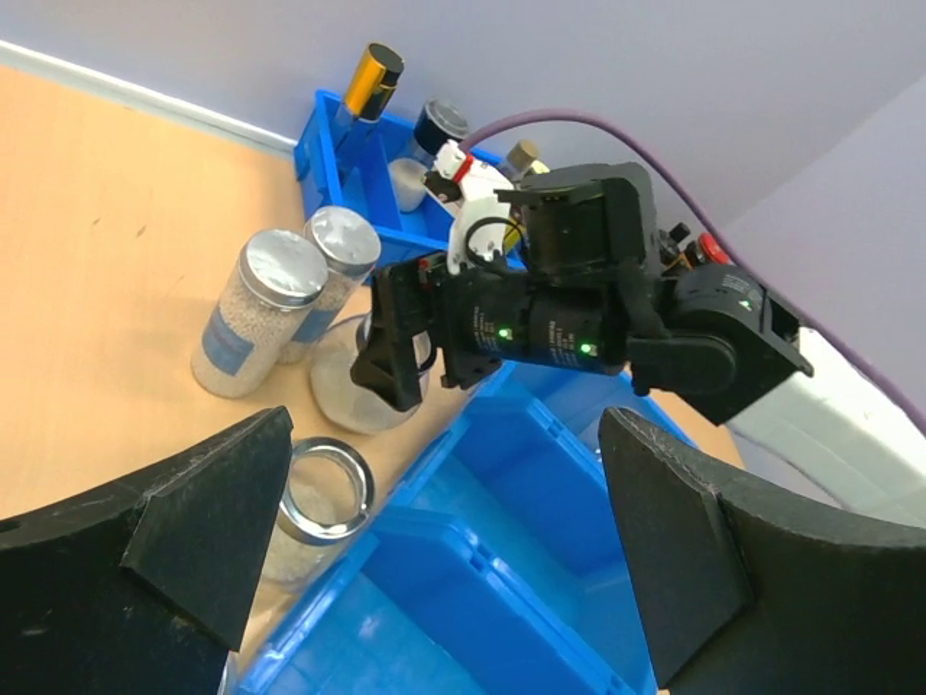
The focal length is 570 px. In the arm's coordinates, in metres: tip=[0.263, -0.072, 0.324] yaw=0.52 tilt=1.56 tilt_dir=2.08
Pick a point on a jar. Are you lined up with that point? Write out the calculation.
Jar: at (278, 278)
Going straight down, the gripper lands at: (187, 641)
Error right in the picture ≈ -0.026 m (measured parallel to the ground, though from here the point appears right of the landing spot)
Error up in the picture ≈ 0.186 m
Picture right, in the arm's axes = (cos(yaw), sin(yaw)) = (cos(0.52), sin(0.52)) = (0.868, 0.497)
Picture up, in the arm's axes = (-sin(yaw), cos(yaw)) = (-0.497, 0.868)
Move = error right × picture right + error up × picture up = -0.026 × (0.868, 0.497) + 0.186 × (-0.497, 0.868) = (-0.115, 0.149) m
Target = tip + move = (0.263, -0.072) + (-0.115, 0.149) = (0.148, 0.077) m
Distance to move = √((-0.115)² + 0.149²) = 0.188 m
Lined up (within 0.02 m)? 0.188 ≥ 0.02, so no
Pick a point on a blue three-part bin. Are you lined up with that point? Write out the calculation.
Blue three-part bin: at (486, 582)
Going straight down, the gripper lands at: (187, 641)
Error right in the picture ≈ 0.162 m
Error up in the picture ≈ 0.035 m
Picture right, in the arm's axes = (cos(yaw), sin(yaw)) = (cos(0.52), sin(0.52)) = (0.868, 0.497)
Picture up, in the arm's axes = (-sin(yaw), cos(yaw)) = (-0.497, 0.868)
Move = error right × picture right + error up × picture up = 0.162 × (0.868, 0.497) + 0.035 × (-0.497, 0.868) = (0.123, 0.111) m
Target = tip + move = (0.263, -0.072) + (0.123, 0.111) = (0.386, 0.039) m
Distance to move = √(0.123² + 0.111²) = 0.166 m
Lined up (within 0.02 m)? 0.166 ≥ 0.02, so no
